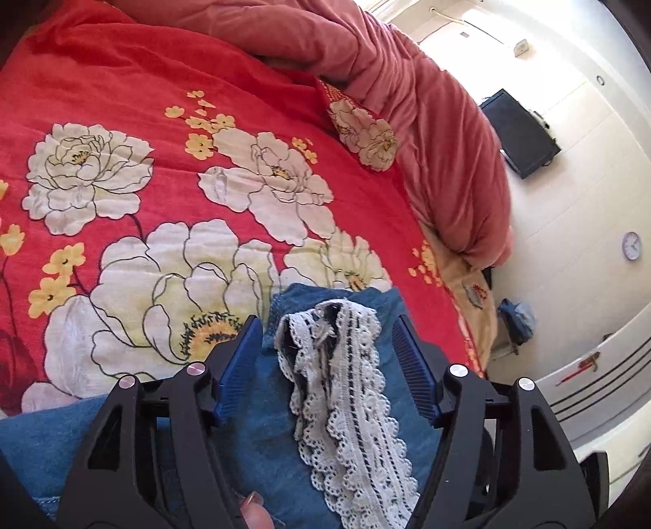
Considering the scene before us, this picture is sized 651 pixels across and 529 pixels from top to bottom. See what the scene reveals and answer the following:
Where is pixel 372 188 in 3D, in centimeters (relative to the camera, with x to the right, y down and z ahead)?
(8.3, -12.3, 41.6)

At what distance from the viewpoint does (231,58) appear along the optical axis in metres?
0.262

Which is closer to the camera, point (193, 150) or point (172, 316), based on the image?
point (172, 316)

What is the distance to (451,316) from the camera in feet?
1.247

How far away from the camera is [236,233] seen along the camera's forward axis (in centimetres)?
17.9

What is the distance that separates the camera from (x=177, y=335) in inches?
4.45

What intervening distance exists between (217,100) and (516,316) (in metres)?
1.975

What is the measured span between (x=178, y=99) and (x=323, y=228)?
0.745 ft

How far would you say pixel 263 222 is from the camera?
205 millimetres

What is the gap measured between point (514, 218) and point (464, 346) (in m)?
1.855

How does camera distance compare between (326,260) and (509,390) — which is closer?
(509,390)

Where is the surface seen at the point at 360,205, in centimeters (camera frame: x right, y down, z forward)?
(5.4, -8.2, 36.6)

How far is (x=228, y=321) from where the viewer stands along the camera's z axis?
0.460 feet

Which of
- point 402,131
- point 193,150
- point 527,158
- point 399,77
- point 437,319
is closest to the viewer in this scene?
point 193,150

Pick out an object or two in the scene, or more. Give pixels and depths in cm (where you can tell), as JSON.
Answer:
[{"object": "pants", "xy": [252, 407], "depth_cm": 10.3}, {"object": "quilt", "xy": [427, 102], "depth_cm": 47.8}, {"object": "flowered bedspread", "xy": [163, 122], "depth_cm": 17.4}, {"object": "wall clock", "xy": [632, 245]}, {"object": "dark screen", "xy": [521, 132], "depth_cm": 140.4}]

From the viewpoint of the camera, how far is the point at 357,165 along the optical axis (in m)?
0.413

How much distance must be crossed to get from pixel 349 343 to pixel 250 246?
10.5cm

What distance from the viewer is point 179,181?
0.163 m
